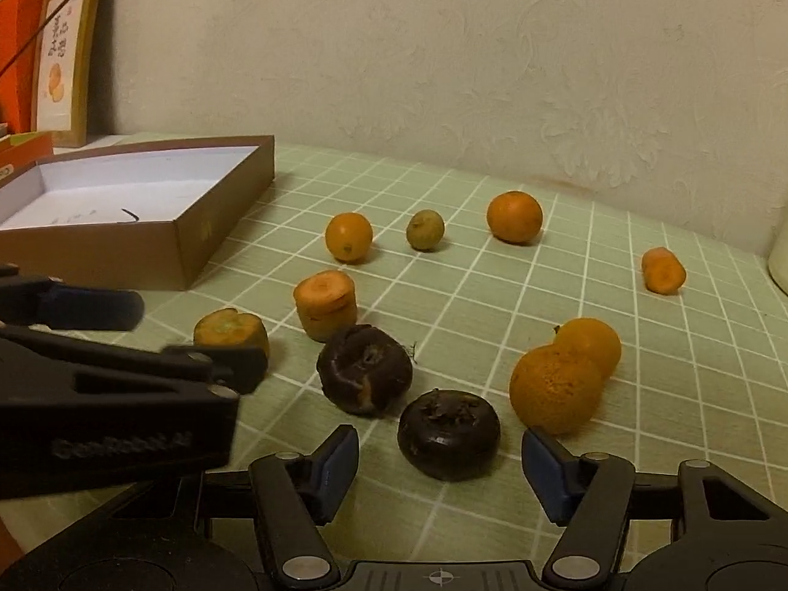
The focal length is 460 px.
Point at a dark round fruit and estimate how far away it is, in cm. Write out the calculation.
Position in the image: (446, 431)
Edge pixels: (398, 428), (498, 442)
Span in the image = sqrt((498 - 398)**2 + (442 - 428)**2) = 101 px
Physical span ~ 3.8 cm
Distance from the camera = focal length * physical span / span in the image = 460 * 3.8 / 101 = 17.3 cm
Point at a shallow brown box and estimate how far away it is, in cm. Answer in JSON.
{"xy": [88, 226], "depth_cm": 21.7}
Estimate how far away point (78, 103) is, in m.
0.527
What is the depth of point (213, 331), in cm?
18.9
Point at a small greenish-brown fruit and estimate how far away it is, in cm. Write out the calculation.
Position in the image: (426, 228)
Edge pixels: (415, 249), (435, 211)
Span in the image = sqrt((435 - 415)**2 + (249 - 211)**2) = 43 px
Physical span ~ 3.0 cm
Distance from the camera = focal length * physical span / span in the image = 460 * 3.0 / 43 = 32.1 cm
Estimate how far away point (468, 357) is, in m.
0.234
